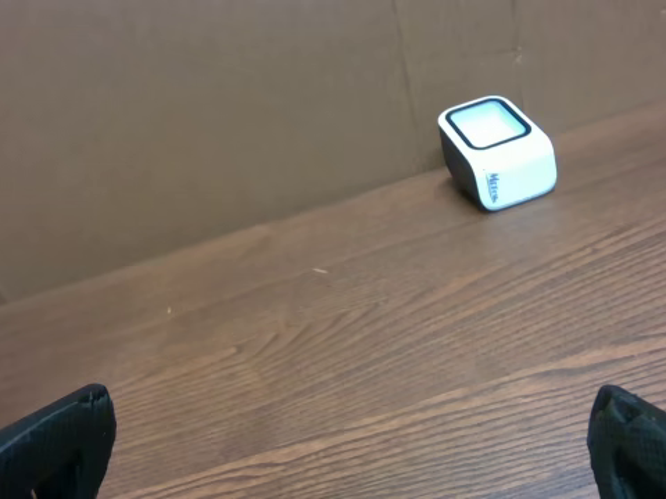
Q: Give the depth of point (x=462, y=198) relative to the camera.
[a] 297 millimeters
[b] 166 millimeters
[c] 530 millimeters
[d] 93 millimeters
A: c
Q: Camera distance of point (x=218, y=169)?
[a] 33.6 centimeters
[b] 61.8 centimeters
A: b
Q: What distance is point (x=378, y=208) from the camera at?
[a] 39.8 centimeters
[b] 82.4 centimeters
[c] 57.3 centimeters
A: c
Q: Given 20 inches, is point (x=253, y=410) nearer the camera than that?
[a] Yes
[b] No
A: a
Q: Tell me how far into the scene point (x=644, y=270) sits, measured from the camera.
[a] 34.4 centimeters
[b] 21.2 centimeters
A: a
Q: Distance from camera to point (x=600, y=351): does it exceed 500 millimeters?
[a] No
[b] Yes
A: a
